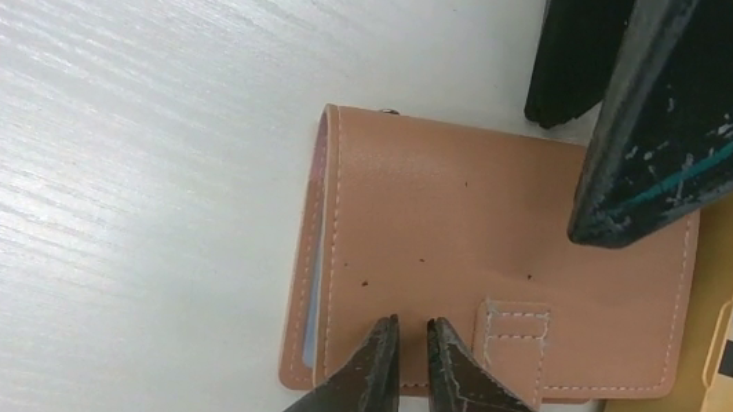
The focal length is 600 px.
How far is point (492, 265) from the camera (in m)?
0.153
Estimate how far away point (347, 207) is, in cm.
14.1
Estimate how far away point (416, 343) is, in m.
0.153
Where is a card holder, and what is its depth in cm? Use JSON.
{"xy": [438, 197], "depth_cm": 14.7}
